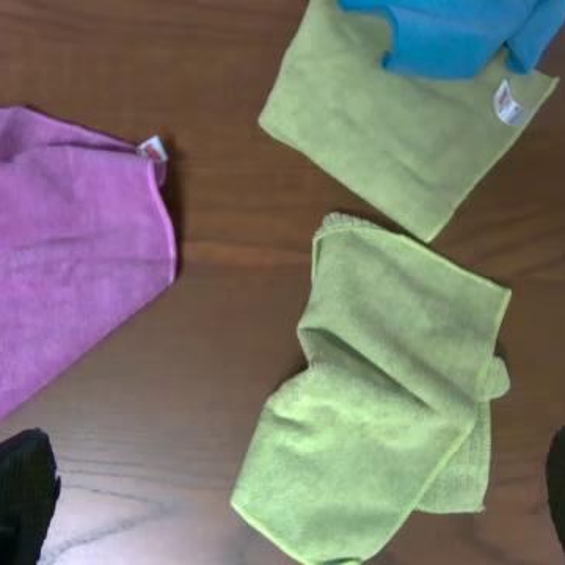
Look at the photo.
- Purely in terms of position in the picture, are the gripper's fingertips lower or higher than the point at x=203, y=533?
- The gripper's fingertips are higher in the picture.
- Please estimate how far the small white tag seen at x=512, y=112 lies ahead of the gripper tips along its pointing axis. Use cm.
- The small white tag seen at x=512, y=112 is 36.7 cm ahead.
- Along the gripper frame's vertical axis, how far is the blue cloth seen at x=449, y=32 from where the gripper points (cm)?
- Estimate: 8.3 cm up.
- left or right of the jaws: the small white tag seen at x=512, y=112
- My answer: right.
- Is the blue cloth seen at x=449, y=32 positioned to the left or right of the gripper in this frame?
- The blue cloth seen at x=449, y=32? right.
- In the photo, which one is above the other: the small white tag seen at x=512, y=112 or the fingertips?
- In the photo, the small white tag seen at x=512, y=112 is above the fingertips.
